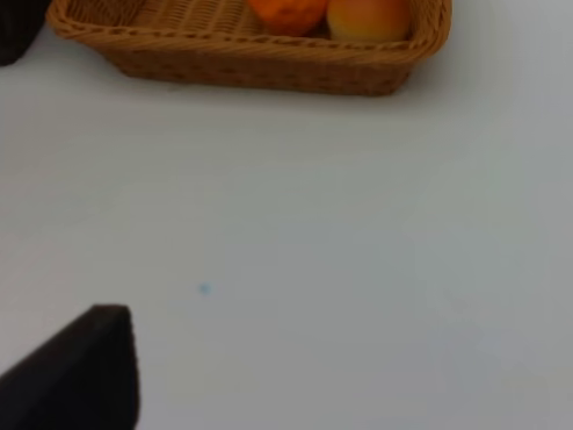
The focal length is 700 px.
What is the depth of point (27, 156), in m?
0.468
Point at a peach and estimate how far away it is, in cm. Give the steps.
Pixel: (369, 6)
Edges: (328, 7), (408, 7)
Size in the image = 408 - 328 = 80 px
Real size ≈ 5.8 cm
Depth = focal length · real size / size in the image = 700 · 5.8 / 80 = 50.8 cm
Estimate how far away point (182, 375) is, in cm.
35.9
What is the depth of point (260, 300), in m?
0.387
